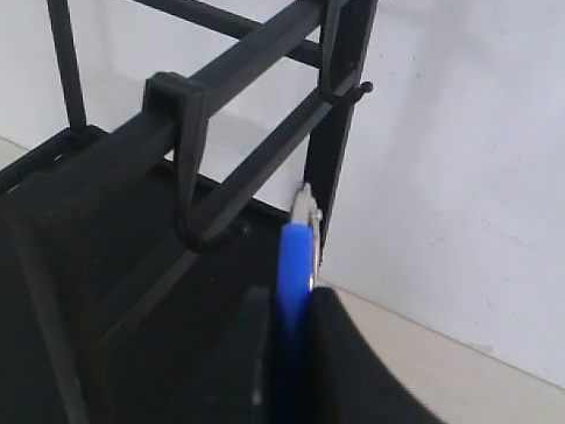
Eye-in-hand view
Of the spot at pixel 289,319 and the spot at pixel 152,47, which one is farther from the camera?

the spot at pixel 152,47

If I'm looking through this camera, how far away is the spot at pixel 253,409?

~7.5 cm

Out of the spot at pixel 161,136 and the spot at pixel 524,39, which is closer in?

the spot at pixel 161,136

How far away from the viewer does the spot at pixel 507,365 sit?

~57.0 cm

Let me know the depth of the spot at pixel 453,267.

~52.6 cm

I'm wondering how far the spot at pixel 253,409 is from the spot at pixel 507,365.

~55.7 cm

